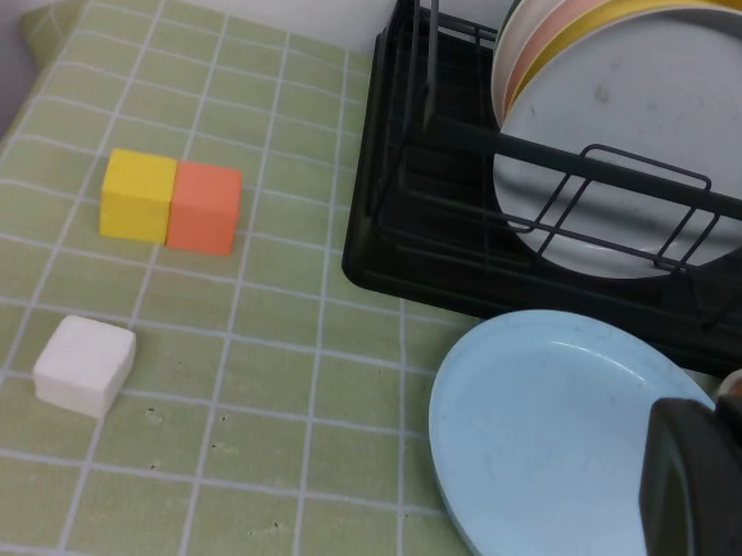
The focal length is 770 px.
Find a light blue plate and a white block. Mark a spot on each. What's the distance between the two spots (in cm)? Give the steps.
Light blue plate: at (552, 428), depth ≈ 45.4 cm
White block: at (85, 364), depth ≈ 37.1 cm
Difference across the image ≈ 24.3 cm
Depth difference = 45.4 - 37.1 = 8.3 cm
Straight-line distance = √(difference across the image² + depth difference²) = √(24.3² + 8.3²) = 25.7 cm
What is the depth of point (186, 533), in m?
0.355
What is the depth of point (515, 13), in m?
0.509
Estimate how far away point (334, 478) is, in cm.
39.4
